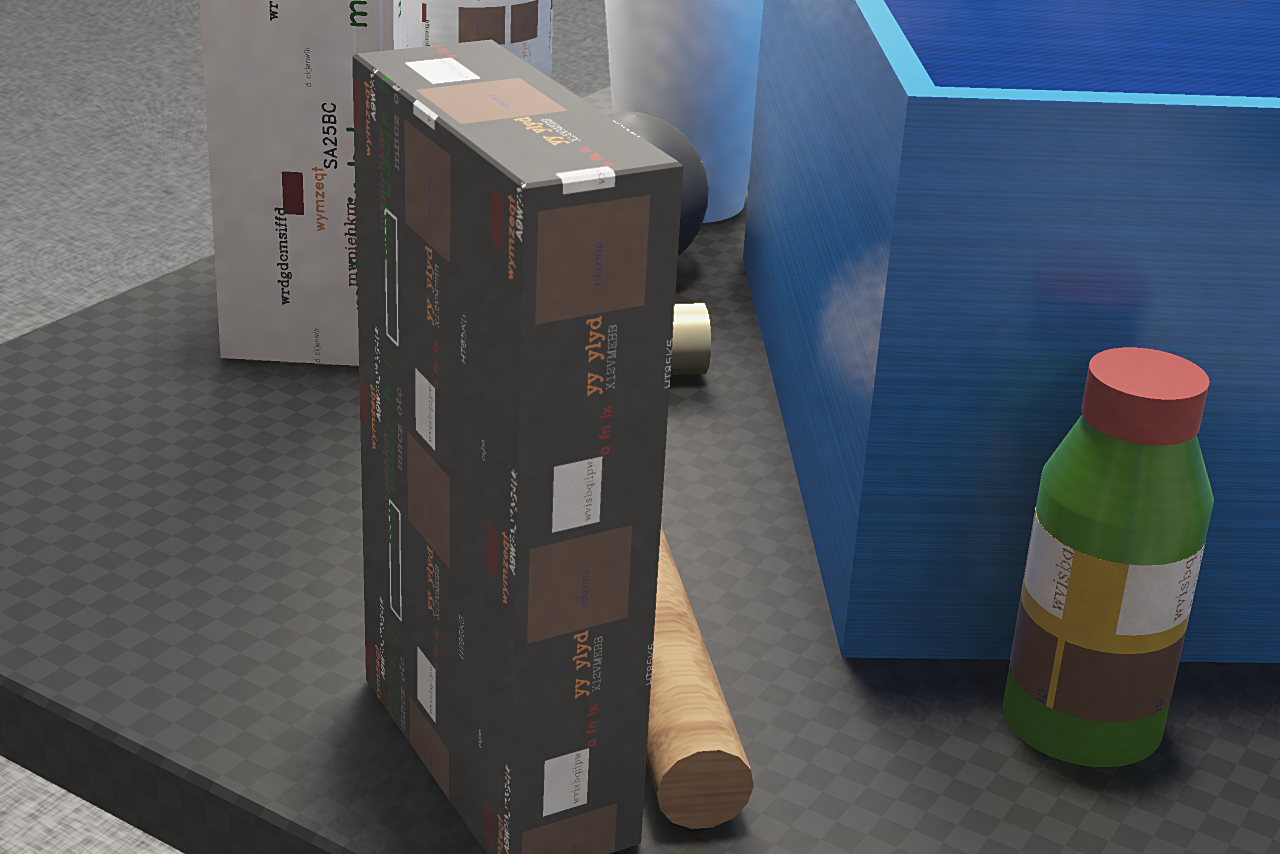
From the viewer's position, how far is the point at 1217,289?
507mm

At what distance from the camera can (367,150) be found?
453 mm

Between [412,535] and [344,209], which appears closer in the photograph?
[412,535]

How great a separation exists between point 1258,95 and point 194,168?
8.888ft

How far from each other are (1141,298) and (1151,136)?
0.045 metres

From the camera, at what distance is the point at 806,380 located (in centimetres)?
63.5

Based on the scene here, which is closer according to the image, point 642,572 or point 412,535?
point 642,572

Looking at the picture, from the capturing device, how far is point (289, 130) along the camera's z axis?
26.27 inches

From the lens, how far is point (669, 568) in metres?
0.552

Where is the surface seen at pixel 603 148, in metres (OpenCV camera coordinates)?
(-0.008, -0.058, 0.399)

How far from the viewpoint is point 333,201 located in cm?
67.9

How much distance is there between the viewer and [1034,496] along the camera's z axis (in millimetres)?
534

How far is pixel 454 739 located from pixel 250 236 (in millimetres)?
272

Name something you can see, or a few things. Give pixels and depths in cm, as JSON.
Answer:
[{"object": "box", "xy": [512, 435], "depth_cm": 40.7}]

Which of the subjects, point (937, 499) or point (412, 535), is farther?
point (937, 499)

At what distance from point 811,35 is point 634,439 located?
26.4 cm

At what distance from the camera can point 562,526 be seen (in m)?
0.421

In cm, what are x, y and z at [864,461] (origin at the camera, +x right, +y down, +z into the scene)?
(6.2, 1.0, 52.7)
